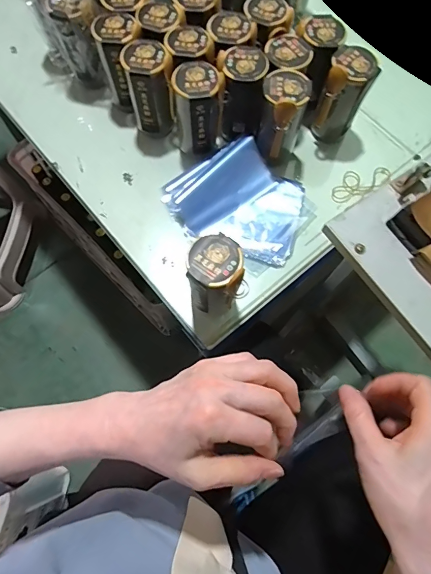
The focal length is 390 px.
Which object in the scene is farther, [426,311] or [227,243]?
[227,243]

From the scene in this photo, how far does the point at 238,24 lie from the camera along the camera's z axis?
560 mm

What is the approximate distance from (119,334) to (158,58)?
779 millimetres

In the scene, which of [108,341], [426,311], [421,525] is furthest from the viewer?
[108,341]

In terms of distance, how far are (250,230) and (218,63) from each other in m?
0.235

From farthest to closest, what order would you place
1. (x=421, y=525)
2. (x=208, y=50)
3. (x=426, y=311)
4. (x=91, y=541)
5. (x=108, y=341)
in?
1. (x=108, y=341)
2. (x=208, y=50)
3. (x=426, y=311)
4. (x=91, y=541)
5. (x=421, y=525)

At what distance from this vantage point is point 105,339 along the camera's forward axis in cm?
113.4

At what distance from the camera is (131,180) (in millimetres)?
628

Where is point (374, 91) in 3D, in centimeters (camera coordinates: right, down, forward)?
(27.8, -34.3, 67.6)

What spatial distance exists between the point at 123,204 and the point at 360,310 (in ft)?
2.482

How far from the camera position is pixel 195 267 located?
17.35 inches

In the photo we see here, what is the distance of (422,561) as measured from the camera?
26.4cm

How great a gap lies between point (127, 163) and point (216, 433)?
1.640 feet

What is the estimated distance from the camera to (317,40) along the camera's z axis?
554 mm

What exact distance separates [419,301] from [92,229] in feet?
2.903

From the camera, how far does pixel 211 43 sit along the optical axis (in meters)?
0.547

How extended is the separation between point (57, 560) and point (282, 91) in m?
0.566

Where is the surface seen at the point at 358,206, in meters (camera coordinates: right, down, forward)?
(0.163, -0.092, 0.441)

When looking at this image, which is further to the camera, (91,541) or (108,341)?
(108,341)

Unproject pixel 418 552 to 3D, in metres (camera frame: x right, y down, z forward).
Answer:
(0.139, 0.183, 0.266)

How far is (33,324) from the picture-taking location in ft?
3.729

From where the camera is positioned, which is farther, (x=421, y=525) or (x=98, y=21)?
(x=98, y=21)

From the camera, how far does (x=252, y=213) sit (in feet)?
1.944
